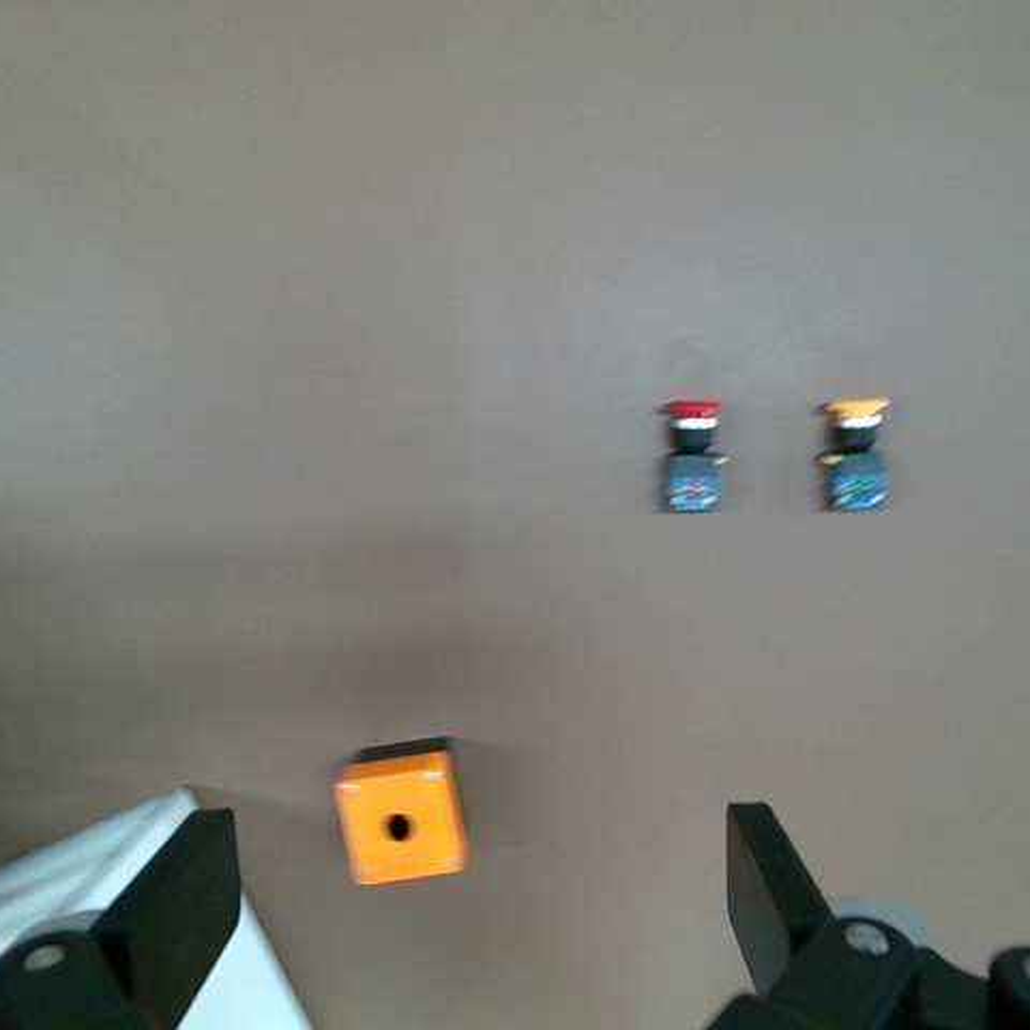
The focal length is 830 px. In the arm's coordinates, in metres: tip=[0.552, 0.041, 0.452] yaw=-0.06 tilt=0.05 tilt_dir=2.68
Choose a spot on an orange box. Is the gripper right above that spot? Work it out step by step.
Orange box: at (395, 792)
Where the gripper would land: (545, 539)
Gap right in the picture ≈ -0.105 m
Gap up in the picture ≈ -0.170 m
Picture right, in the arm's axes = (cos(yaw), sin(yaw)) = (cos(-0.06), sin(-0.06)) = (0.998, -0.060)
Picture up, in the arm's axes = (-sin(yaw), cos(yaw)) = (0.060, 0.998)
Move = gap right * picture right + gap up * picture up = -0.105 * (0.998, -0.060) + (-0.170) * (0.060, 0.998) = (-0.115, -0.163) m
New position = tip + move = (0.552, 0.041) + (-0.115, -0.163) = (0.437, -0.122) m
Length of the move = sqrt((-0.115)^2 + (-0.163)^2) = 0.199 m
Lined up (within 0.02 m)? 0.199 >= 0.02, so no
